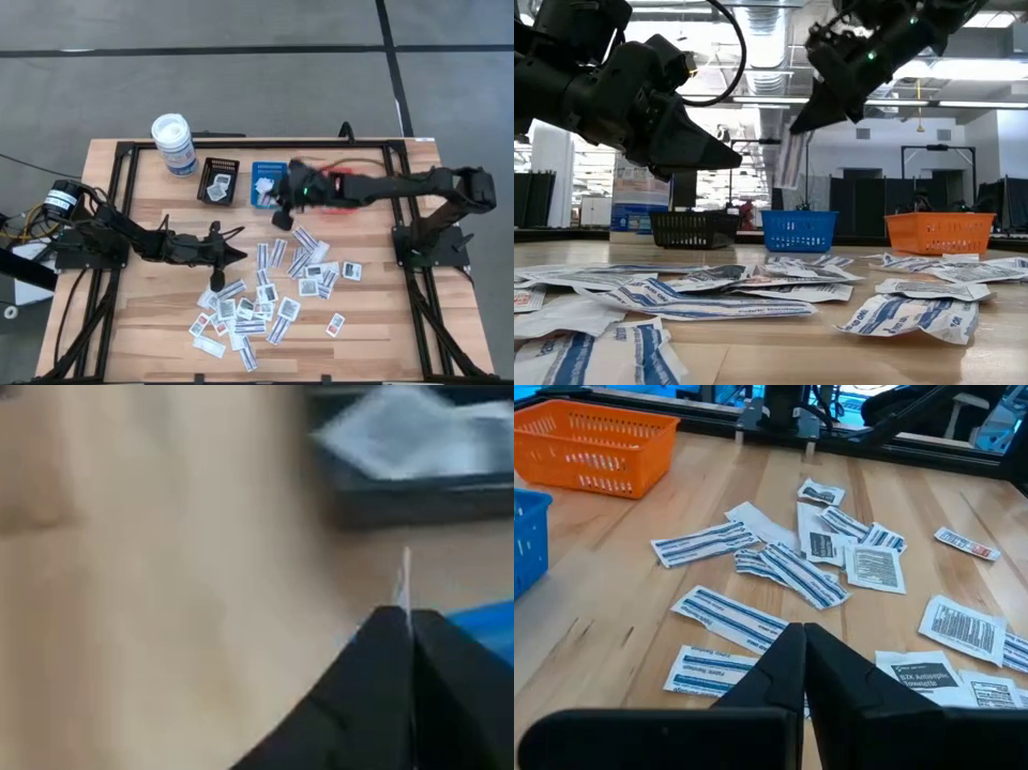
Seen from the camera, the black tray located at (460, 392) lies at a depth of 34.4cm.
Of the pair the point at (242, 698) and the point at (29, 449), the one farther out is the point at (29, 449).
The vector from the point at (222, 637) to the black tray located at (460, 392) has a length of 17.4cm.
